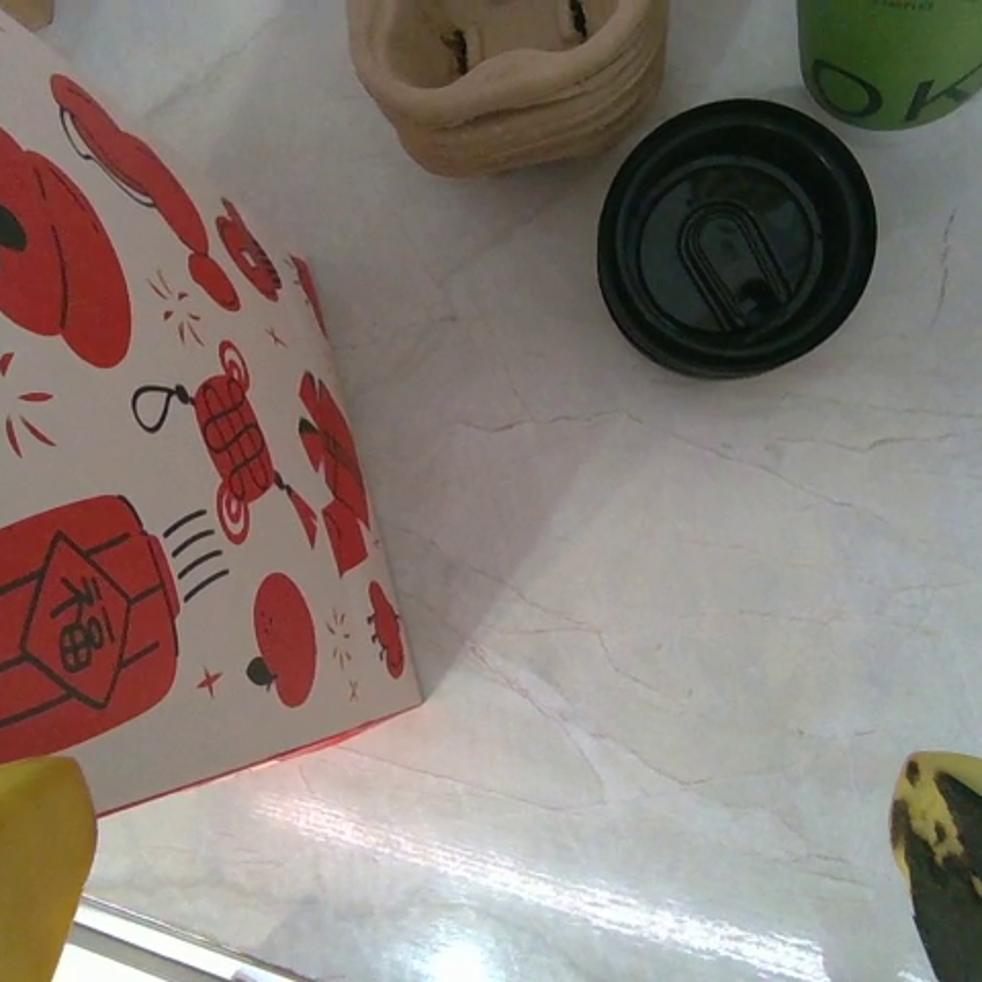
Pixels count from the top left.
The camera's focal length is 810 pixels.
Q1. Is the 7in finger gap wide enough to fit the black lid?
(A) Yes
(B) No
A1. (A) Yes

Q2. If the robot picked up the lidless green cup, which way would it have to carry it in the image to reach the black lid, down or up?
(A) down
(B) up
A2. (A) down

